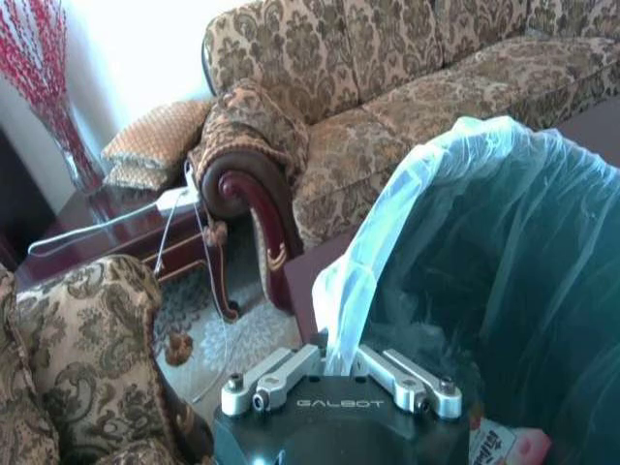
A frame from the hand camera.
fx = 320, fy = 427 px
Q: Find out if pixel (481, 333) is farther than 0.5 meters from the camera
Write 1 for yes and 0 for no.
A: 0
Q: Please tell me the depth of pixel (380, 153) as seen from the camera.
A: 1.31 meters from the camera.
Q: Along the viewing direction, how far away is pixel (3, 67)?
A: Depth: 1.44 meters.
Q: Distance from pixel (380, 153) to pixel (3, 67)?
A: Approximately 1.74 meters.
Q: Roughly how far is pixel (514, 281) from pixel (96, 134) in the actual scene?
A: The distance is about 2.17 meters.
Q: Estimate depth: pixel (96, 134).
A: It's roughly 1.83 meters from the lens.
